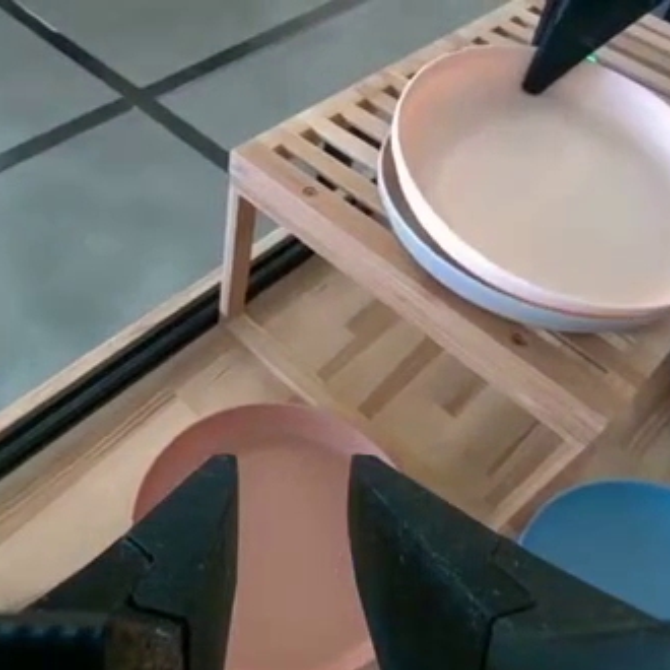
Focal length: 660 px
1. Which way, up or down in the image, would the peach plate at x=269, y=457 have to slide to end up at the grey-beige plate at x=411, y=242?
Up.
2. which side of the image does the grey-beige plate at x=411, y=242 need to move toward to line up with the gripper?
Left.
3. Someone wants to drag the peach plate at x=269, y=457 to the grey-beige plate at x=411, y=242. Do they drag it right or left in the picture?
Right.
